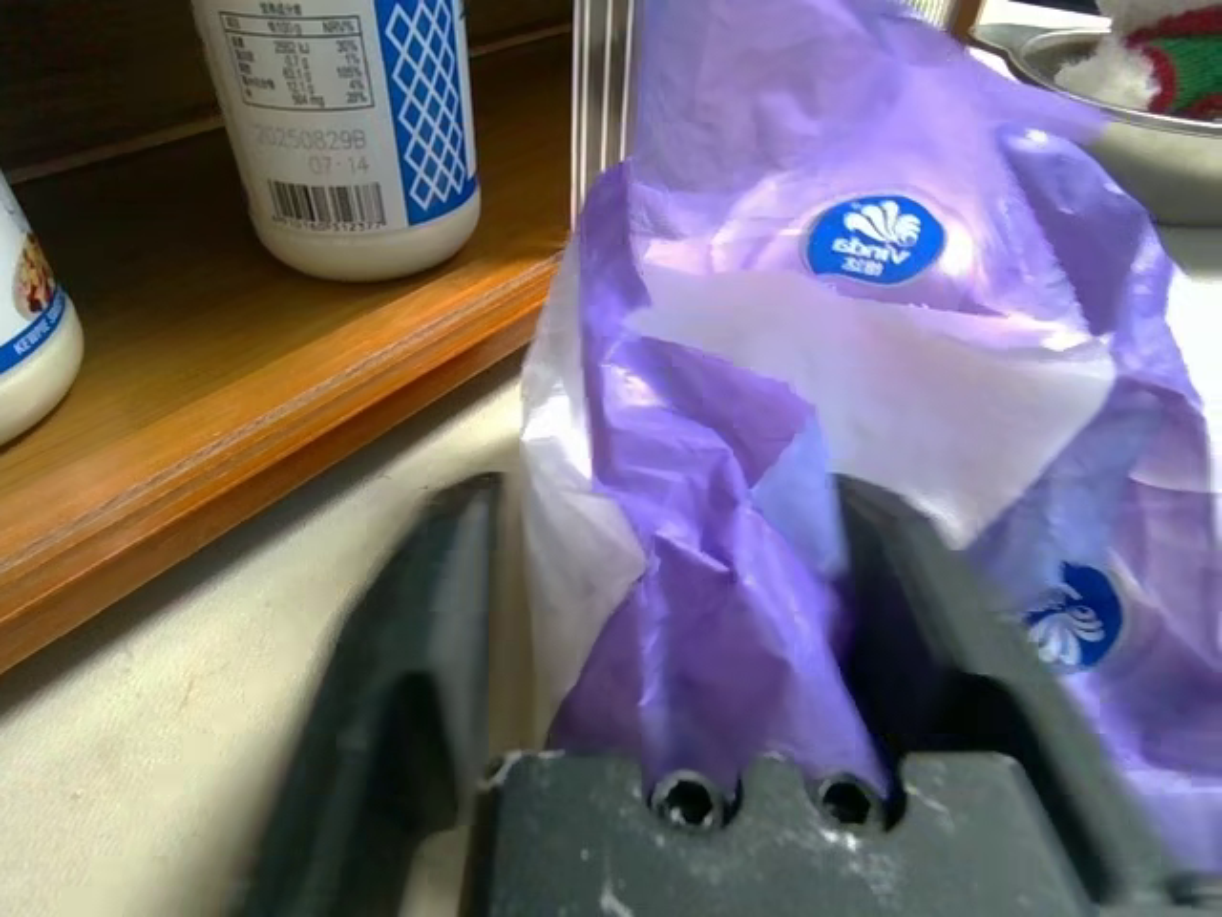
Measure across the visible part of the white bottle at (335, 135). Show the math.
Real span ≈ 5.1 cm
Edge pixels: (233, 144), (471, 125)
Span in pixels = √((471 - 233)² + (144 - 125)²) = 239 px
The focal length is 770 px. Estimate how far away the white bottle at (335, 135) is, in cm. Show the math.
Depth = focal length × real span / span in pixels = 770 × 5.1 / 239 = 16.4 cm
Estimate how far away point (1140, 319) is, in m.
0.10
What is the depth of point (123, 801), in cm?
11.2
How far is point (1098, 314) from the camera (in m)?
0.11
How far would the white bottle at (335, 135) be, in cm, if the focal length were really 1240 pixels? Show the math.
Depth = focal length × real span / span in pixels = 1240 × 5.1 / 239 = 26.5 cm
